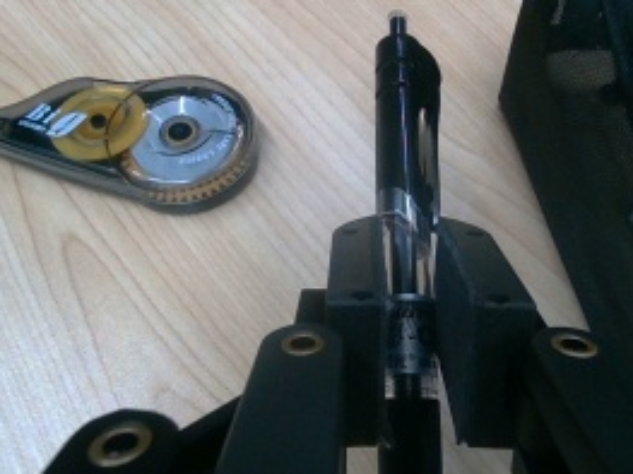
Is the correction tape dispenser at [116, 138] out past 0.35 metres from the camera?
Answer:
nope
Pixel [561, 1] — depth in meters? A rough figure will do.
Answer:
0.14
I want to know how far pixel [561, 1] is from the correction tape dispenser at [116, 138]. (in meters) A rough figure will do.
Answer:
0.14
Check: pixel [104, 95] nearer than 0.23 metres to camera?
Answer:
yep
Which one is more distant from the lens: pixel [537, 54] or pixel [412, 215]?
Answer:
pixel [537, 54]
